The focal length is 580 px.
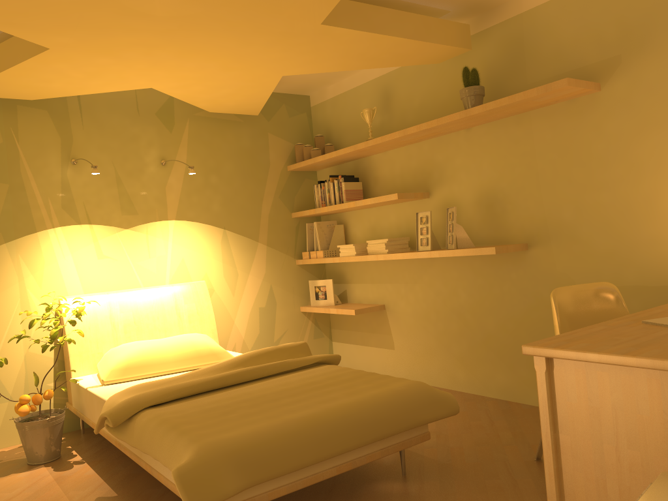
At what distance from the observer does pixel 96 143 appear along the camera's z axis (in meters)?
4.01

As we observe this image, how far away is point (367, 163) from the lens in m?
4.53

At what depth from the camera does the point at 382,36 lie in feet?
10.1

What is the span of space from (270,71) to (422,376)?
2.36 m

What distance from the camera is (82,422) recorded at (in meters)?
3.74

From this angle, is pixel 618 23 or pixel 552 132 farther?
pixel 552 132

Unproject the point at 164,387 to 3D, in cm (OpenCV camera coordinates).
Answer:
(-77, 63, 264)

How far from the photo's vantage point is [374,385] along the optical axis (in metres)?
2.59

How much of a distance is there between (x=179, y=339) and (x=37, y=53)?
183 cm

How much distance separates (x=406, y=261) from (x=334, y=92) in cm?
158

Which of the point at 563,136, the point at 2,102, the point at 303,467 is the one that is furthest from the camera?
the point at 2,102

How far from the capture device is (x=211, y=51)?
3072mm

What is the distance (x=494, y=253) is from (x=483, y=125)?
2.86ft

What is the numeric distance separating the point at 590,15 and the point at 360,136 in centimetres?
196

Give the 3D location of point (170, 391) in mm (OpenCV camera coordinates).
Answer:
(-738, 635, 2613)

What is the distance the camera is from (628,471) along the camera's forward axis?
5.00ft

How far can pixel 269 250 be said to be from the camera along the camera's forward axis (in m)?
4.77

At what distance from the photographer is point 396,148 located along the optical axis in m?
4.24

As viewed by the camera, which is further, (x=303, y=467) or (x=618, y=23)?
(x=618, y=23)

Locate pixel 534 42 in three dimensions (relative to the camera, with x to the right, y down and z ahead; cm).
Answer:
(114, -118, 327)

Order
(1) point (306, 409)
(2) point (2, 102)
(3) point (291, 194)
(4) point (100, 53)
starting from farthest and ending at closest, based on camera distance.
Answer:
1. (3) point (291, 194)
2. (2) point (2, 102)
3. (4) point (100, 53)
4. (1) point (306, 409)

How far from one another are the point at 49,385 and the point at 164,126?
1.97 meters

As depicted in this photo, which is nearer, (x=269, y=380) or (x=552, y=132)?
(x=269, y=380)
